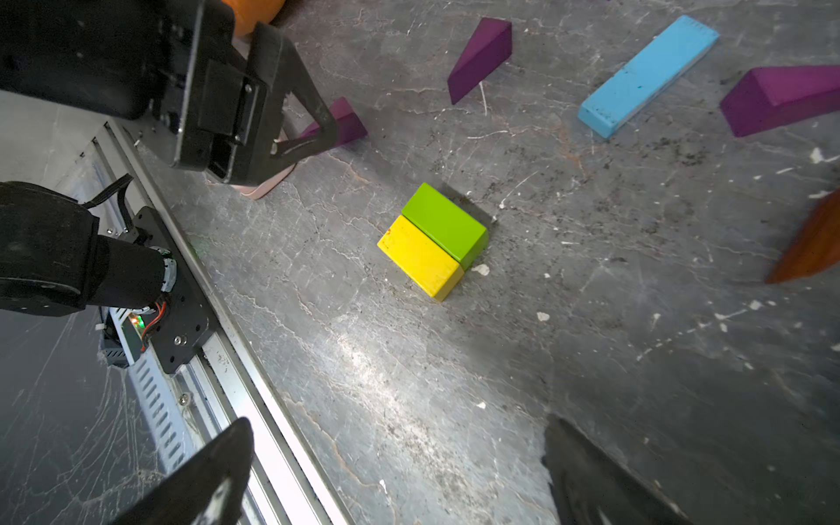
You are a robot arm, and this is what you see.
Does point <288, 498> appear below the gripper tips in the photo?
Yes.
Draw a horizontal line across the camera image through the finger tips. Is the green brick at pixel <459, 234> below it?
No.
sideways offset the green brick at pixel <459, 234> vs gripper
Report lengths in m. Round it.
Roughly 0.04 m right.
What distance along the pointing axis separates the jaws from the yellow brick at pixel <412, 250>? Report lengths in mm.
Roughly 133 mm ahead of the tips.
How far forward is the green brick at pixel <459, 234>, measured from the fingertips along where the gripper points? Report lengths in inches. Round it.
Estimated 5 in.
